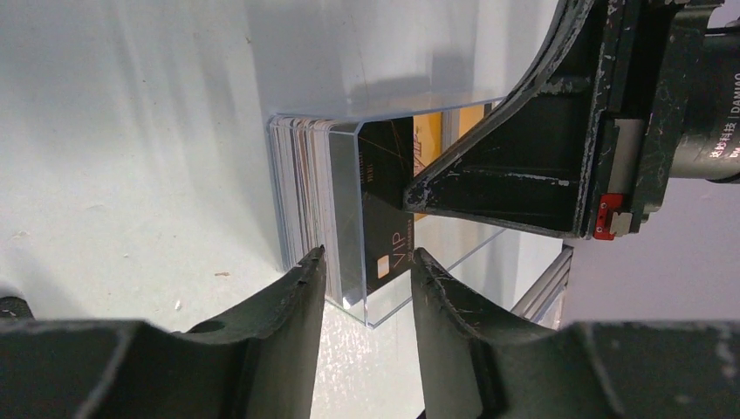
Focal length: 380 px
**Question:** i need the depth for the surface at [195, 383]
Answer in cm. Use a full sentence.
**Answer:** From the lens, the surface at [195, 383] is about 4.6 centimeters away.

**Question:** Tell me how far into the scene the surface at [676, 90] sits, measured from the camera. Answer in cm. Use a full sentence.
**Answer:** The camera sees the surface at [676, 90] at a depth of 12.4 centimeters.

**Question:** How far back from the lens is the surface at [142, 46] (cm)? Use a full sentence.
**Answer:** The estimated depth of the surface at [142, 46] from the camera is 13.3 centimeters.

**Question:** Depth comparison between the surface at [294, 262] and the surface at [51, 314]: which is farther? Use a full sentence.
**Answer:** Of the surface at [294, 262] and the surface at [51, 314], the one sitting further away is the surface at [294, 262].

**Question:** Are the camera and the surface at [32, 180] less than 20 centimeters apart?
**Answer:** yep

